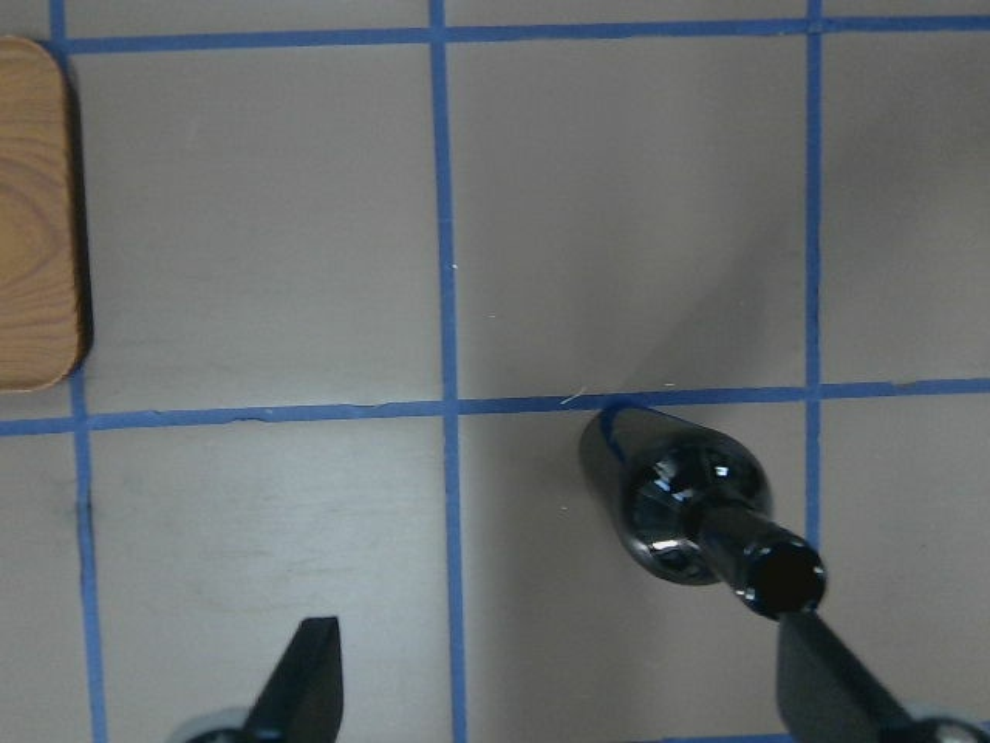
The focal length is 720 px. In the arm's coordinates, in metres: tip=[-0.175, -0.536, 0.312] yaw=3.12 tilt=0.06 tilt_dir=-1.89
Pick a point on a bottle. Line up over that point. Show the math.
Bottle: at (686, 491)
Where the gripper would land: (509, 440)
Offset right in the image ~ 0.071 m
Offset up in the image ~ 0.000 m
Image right, in the arm's axes = (cos(yaw), sin(yaw)) = (cos(3.12), sin(3.12)) = (-1.000, 0.022)
Image up, in the arm's axes = (-sin(yaw), cos(yaw)) = (-0.022, -1.000)
Move = offset right * image right + offset up * image up = 0.071 * (-1.000, 0.022) + 0.000 * (-0.022, -1.000) = (-0.071, 0.002) m
Target = tip + move = (-0.175, -0.536) + (-0.071, 0.002) = (-0.246, -0.534) m
Length of the move = sqrt((-0.071)**2 + 0.002**2) = 0.071 m
Lined up before the move (within 0.02 m)? 0.071 >= 0.02, so no
